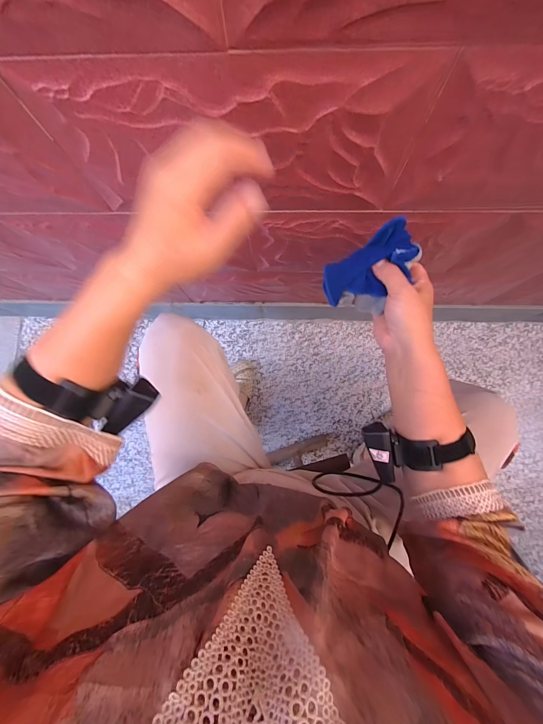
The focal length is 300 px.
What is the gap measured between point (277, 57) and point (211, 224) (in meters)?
0.159

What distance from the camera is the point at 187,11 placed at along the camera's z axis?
0.220 m

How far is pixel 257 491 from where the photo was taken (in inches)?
14.69

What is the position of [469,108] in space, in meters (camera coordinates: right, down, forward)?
(0.189, -0.242, 0.286)

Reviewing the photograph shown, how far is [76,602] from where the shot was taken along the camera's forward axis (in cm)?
20.6

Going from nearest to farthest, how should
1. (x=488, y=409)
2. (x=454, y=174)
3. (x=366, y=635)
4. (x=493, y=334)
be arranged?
(x=366, y=635) → (x=454, y=174) → (x=488, y=409) → (x=493, y=334)

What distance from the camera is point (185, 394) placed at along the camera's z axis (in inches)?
17.93

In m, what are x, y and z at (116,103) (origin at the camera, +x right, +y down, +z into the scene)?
(-0.147, -0.245, 0.284)

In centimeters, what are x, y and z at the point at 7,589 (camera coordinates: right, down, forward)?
(-16.5, 14.2, 18.7)

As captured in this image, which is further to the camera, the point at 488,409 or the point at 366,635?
the point at 488,409

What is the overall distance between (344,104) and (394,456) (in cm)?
37.6

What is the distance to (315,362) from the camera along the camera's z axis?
903 mm

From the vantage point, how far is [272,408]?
88.9cm

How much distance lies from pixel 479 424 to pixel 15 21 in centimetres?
65.2

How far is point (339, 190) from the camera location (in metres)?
0.390

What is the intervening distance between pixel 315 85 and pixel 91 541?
1.436ft

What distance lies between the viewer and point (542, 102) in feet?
0.902

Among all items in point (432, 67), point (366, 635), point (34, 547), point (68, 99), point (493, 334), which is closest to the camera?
point (366, 635)

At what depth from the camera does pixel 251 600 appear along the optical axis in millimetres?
204

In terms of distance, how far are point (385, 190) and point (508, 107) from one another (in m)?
0.133

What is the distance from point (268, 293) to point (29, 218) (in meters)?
0.473

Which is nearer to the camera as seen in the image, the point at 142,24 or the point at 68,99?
the point at 142,24

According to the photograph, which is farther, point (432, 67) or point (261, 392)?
point (261, 392)
